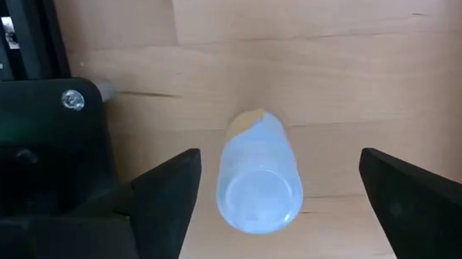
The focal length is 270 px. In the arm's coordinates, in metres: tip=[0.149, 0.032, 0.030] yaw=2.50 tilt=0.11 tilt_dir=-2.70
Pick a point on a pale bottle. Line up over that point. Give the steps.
Pale bottle: pixel (258, 173)
Spot straight below the gripper: (278, 161)
Offset right in the image ≈ -0.010 m
Offset up in the image ≈ 0.003 m
Image right, in the arm's axes = (cos(yaw), sin(yaw)) = (cos(2.50), sin(2.50)) = (-0.801, 0.598)
Image up, in the arm's axes = (-sin(yaw), cos(yaw)) = (-0.598, -0.801)
Move = offset right · image right + offset up · image up = -0.010 · (-0.801, 0.598) + 0.003 · (-0.598, -0.801) = (0.006, -0.008) m
Goal = tip + move = (0.149, 0.032) + (0.006, -0.008) = (0.155, 0.024) m
Length of the move = √(0.006² + (-0.008)²) = 0.010 m
Lined up to begin with (within 0.02 m)? 0.010 < 0.02, so yes
